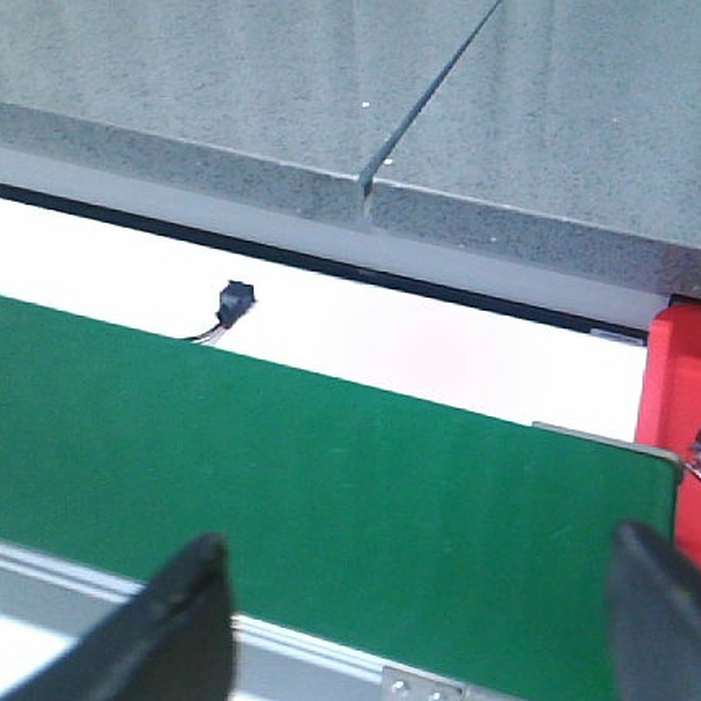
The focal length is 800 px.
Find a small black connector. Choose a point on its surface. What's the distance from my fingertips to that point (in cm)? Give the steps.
Where the fingertips would meet: at (433, 589), depth ≈ 11.7 cm
Small black connector: at (239, 295), depth ≈ 59.4 cm
Ahead = object depth - fingertip depth = 59.4 - 11.7 = 47.7 cm
Right of the fingertips ≈ -13.1 cm
Down from the fingertips ≈ -8.7 cm
Total distance = √(ahead² + right² + down²) = √(47.7² + (-13.1)² + (-8.7)²) = 50.2 cm
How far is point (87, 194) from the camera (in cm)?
65.5
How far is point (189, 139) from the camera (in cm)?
58.1
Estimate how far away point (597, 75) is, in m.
0.70
